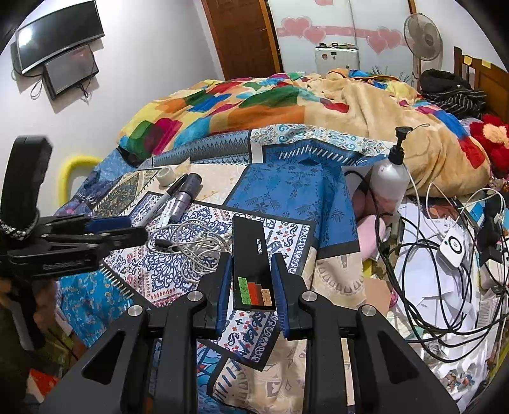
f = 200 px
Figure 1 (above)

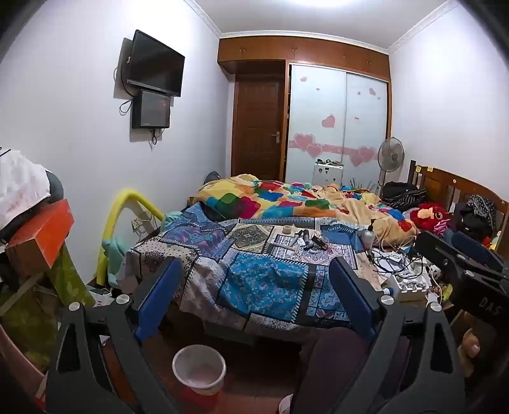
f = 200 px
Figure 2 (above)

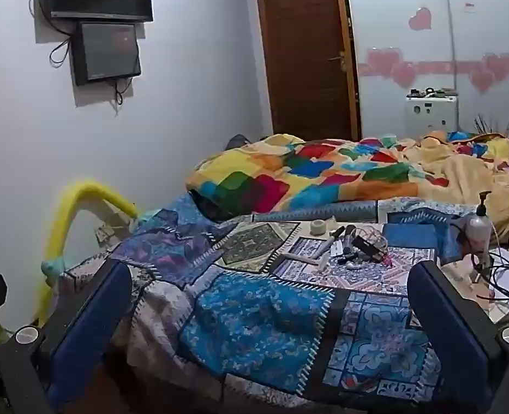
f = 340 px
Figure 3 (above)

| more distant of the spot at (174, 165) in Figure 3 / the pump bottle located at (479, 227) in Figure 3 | the spot at (174, 165) in Figure 3 |
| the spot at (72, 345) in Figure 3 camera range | 9.7cm |
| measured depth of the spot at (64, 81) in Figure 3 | 124.9cm |
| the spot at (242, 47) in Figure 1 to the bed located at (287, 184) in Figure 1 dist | 268.6cm |
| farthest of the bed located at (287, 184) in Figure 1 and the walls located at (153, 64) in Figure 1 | the walls |
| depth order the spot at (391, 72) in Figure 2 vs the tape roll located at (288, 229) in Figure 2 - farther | the spot at (391, 72) in Figure 2 |
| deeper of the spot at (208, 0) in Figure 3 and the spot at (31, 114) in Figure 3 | the spot at (208, 0) in Figure 3 |
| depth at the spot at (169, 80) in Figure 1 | 155.9cm |
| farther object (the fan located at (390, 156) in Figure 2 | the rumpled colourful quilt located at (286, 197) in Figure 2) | the fan |
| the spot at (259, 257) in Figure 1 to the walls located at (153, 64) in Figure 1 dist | 204.7cm |
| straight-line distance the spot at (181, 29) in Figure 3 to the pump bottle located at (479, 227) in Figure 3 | 210.5cm |
